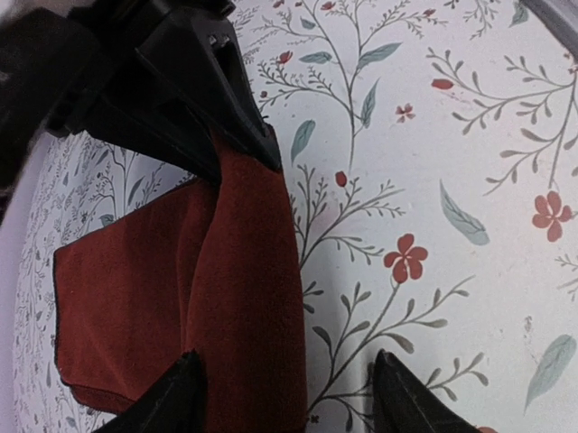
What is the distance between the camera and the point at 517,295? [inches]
It's roughly 3.4 inches from the lens.

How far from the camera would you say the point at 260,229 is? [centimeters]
The point at 260,229 sits about 11.0 centimeters away.

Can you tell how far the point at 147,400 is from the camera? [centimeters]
It's about 6.2 centimeters away.

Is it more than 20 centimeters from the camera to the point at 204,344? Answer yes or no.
No.

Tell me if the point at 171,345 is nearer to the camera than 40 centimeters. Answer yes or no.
Yes.

